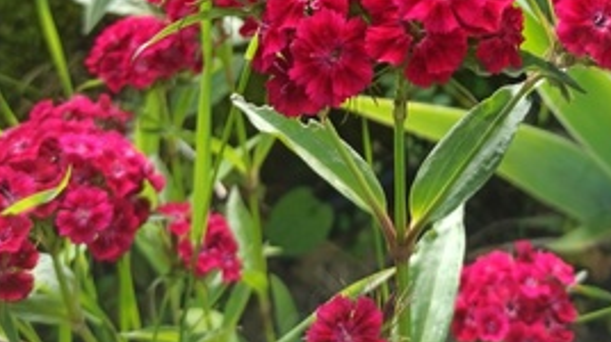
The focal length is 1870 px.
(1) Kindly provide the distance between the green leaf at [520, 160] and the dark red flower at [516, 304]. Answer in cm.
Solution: Roughly 11.3 centimeters in a straight line.
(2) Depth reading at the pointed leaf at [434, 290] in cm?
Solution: The camera is 55.0 centimeters from the pointed leaf at [434, 290].
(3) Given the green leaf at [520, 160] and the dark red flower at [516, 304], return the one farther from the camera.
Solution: Looks like the green leaf.
